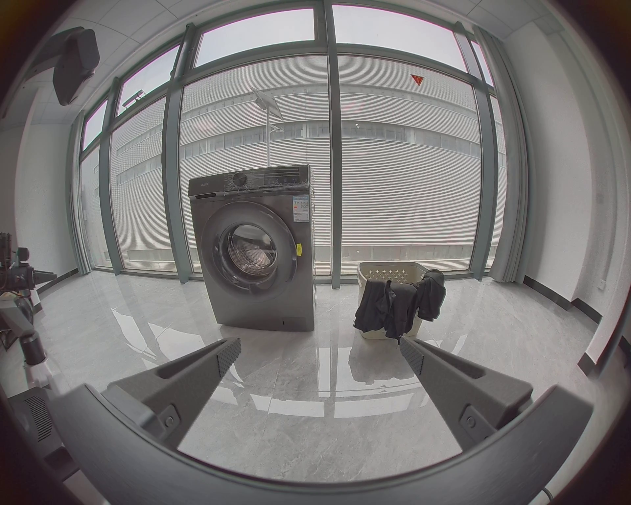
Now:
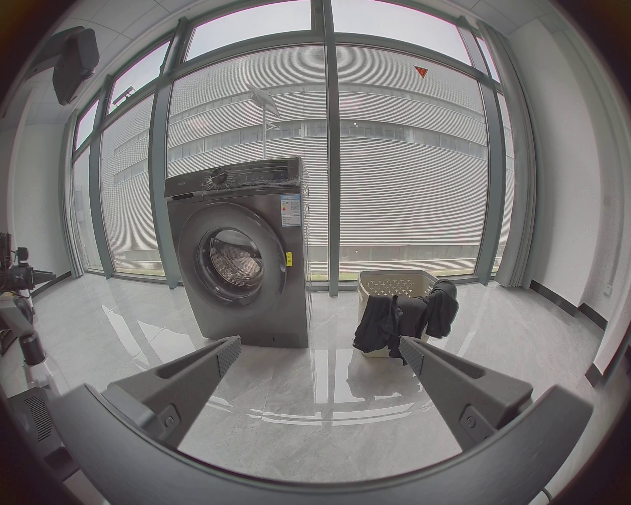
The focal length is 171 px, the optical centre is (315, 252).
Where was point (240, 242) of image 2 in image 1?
[254, 236]
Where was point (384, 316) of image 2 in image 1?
[380, 298]
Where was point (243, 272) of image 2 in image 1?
[257, 263]
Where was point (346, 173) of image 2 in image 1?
[348, 173]
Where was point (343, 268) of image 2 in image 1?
[345, 266]
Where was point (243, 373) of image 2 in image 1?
[256, 353]
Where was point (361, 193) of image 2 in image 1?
[362, 191]
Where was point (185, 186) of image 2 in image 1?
[208, 187]
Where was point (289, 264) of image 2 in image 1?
[299, 254]
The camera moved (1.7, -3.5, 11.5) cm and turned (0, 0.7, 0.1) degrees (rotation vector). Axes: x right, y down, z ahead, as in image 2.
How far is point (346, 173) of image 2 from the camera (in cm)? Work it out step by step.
Match in image 1: (348, 173)
Lens distortion: small
Without the rotation = (348, 173) rotated by (0, -0.7, -0.1) degrees = (346, 173)
Disparity in x = 346 - 346 = 0 px, too small to triangulate
Depth ≈ 112.8 cm
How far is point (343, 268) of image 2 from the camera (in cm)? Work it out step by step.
Match in image 1: (345, 266)
Lens distortion: small
Without the rotation = (345, 266) rotated by (0, -0.7, -0.1) degrees = (343, 266)
Disparity in y = 266 - 268 = -2 px, too small to triangulate
Depth ≈ 135.0 cm
